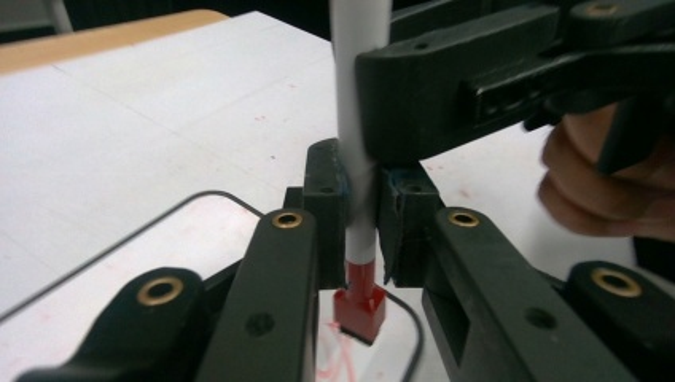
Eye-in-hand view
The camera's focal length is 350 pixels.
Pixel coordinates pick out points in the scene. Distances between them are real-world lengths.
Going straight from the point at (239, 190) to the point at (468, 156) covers 21 centimeters.
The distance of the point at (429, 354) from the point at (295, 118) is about 22 centimeters.
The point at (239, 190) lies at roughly 23 centimeters from the camera.
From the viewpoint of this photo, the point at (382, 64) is 7 centimeters away.
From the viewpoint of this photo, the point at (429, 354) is 17 centimeters away.
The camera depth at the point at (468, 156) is 32 centimeters.
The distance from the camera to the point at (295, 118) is 31 centimeters.
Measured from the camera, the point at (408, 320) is 18 centimeters away.
